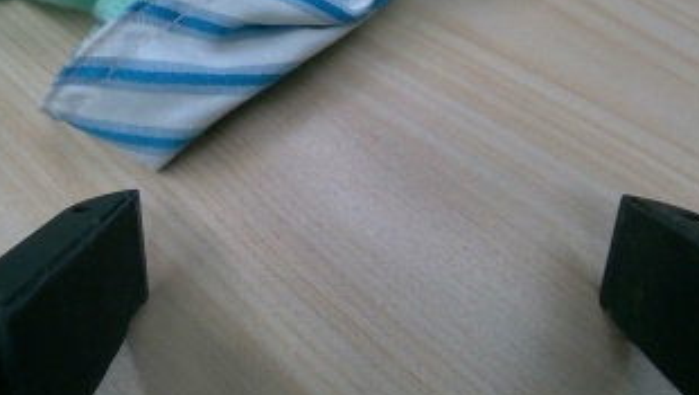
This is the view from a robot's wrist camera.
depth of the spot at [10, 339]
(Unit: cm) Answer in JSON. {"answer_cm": 5.0}
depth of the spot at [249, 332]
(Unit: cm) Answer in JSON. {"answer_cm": 9.6}
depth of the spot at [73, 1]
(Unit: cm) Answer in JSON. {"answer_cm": 11.4}
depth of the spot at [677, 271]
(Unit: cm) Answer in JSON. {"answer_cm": 7.6}
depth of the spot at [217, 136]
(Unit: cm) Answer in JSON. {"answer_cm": 11.3}
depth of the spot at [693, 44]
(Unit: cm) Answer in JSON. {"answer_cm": 13.1}
